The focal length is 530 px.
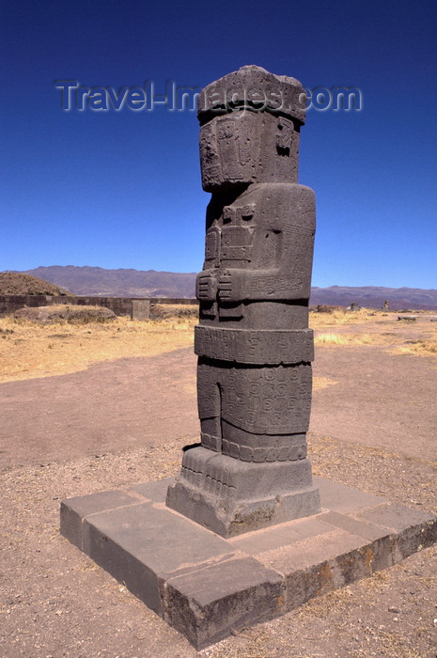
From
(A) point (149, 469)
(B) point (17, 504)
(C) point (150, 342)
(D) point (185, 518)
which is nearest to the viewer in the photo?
(D) point (185, 518)

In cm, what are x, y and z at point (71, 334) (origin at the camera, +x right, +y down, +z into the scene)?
(-593, 21, 2147)

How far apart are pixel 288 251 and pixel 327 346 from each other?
15.4 metres

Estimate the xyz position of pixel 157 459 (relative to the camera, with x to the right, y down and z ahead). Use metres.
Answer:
(-0.80, 1.70, 6.93)

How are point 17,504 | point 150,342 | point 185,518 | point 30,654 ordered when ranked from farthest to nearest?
point 150,342 > point 17,504 > point 185,518 > point 30,654

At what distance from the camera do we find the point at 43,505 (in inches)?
212

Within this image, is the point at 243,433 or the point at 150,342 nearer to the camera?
the point at 243,433

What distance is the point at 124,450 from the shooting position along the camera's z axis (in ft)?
23.9

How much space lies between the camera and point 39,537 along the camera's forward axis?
4.64m

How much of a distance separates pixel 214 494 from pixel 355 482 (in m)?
2.56

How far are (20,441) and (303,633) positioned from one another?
5513 mm

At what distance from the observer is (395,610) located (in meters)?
3.50

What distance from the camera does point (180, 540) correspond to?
3893 millimetres

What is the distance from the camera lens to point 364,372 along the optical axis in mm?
13648

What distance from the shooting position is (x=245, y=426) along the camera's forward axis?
425cm

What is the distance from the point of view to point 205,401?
15.2 ft

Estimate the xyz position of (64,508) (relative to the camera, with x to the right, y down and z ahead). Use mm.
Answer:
(-1330, 1545, 4578)

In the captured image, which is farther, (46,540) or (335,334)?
(335,334)

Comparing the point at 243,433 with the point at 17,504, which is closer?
the point at 243,433

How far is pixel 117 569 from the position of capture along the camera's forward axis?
3.85m

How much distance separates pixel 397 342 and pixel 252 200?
18.0 meters

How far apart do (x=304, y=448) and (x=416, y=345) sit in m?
15.7

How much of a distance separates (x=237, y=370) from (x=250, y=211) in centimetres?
128
